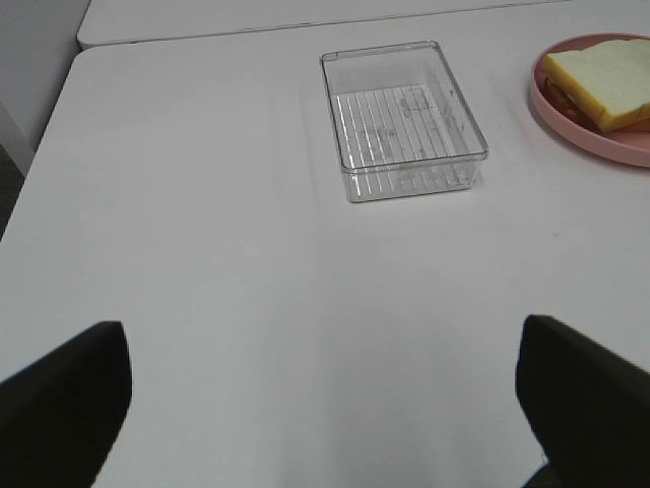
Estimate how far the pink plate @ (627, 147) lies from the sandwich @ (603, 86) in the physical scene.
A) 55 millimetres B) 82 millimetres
B
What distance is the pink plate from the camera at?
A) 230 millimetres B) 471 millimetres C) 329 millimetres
B
